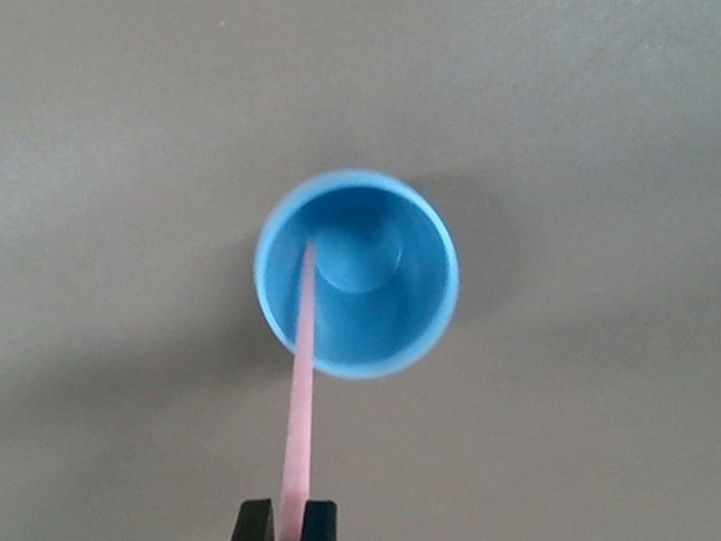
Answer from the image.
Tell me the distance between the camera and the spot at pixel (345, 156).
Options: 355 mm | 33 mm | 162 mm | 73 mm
355 mm
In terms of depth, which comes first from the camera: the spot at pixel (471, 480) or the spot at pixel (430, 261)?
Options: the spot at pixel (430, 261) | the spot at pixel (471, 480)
the spot at pixel (430, 261)
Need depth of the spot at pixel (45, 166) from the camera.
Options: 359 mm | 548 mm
359 mm
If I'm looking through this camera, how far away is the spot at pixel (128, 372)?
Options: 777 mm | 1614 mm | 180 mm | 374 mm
374 mm
